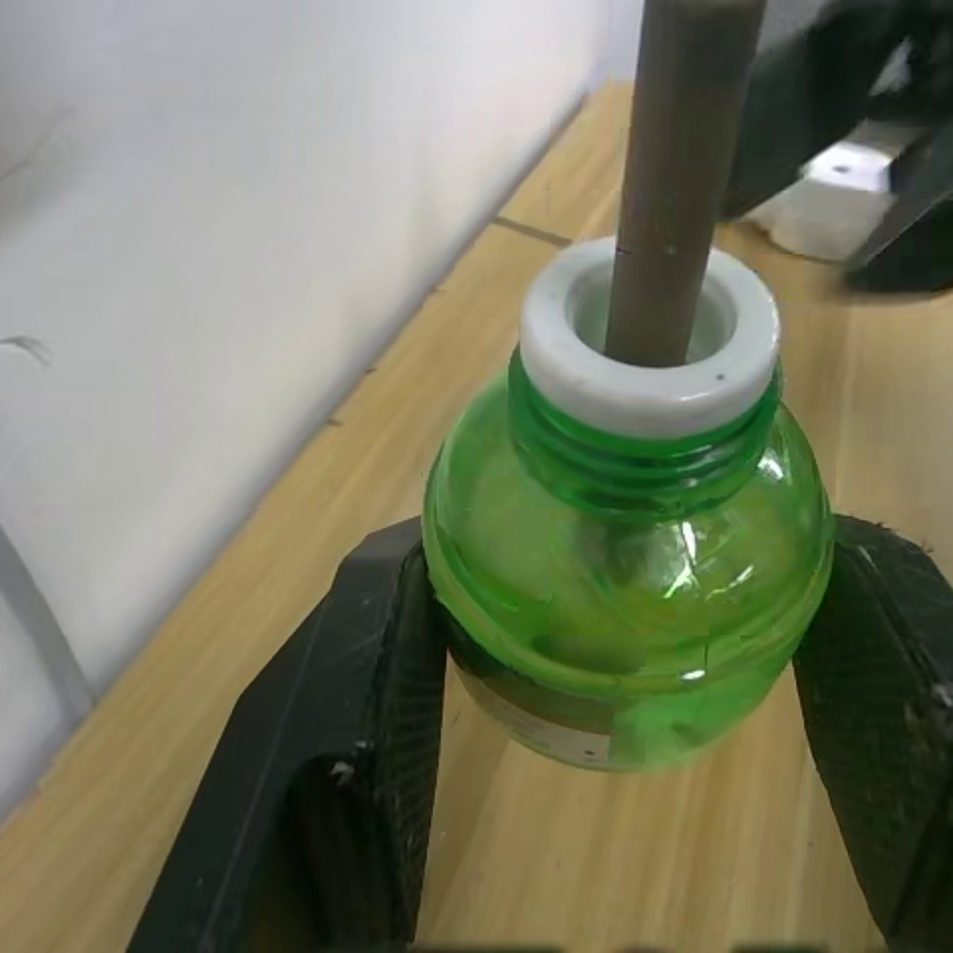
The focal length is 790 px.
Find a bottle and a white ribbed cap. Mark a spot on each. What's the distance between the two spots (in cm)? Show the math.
Bottle: at (626, 521), depth ≈ 6.5 cm
White ribbed cap: at (610, 396), depth ≈ 5.8 cm
Difference across the image ≈ 1.0 cm
Depth difference = 6.5 - 5.8 = 0.7 cm
Total distance = √(difference across the image² + depth difference²) = √(1.0² + 0.7²) = 1.2 cm
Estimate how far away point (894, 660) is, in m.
0.066
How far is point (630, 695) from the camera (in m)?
0.070
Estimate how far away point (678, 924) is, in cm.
18.6
